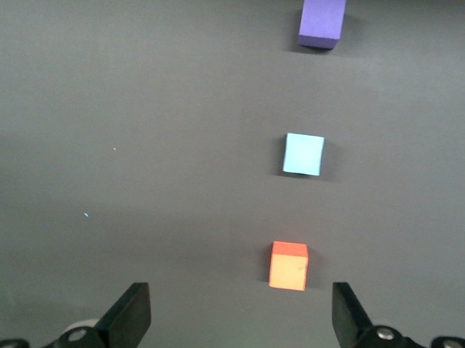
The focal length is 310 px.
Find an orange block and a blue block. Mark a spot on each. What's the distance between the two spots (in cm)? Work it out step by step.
Orange block: at (288, 265), depth ≈ 54.4 cm
Blue block: at (305, 153), depth ≈ 51.4 cm
Gap in the image plane ≈ 19.5 cm
Depth gap = 54.4 - 51.4 = 3.0 cm
Total distance = √(gap in the image plane² + depth gap²) = √(19.5² + 3.0²) = 19.7 cm
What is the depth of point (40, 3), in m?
0.561
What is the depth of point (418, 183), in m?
0.550
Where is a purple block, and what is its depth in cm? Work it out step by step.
Pixel: (322, 20)
Edge pixels: (301, 18), (343, 24)
Size in pixels = √((343 - 301)² + (24 - 18)²) = 42 px
Actual size ≈ 6.4 cm
Depth = focal length · actual size / size in pixels = 310 · 6.4 / 42 = 47.2 cm
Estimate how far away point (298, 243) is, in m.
0.591
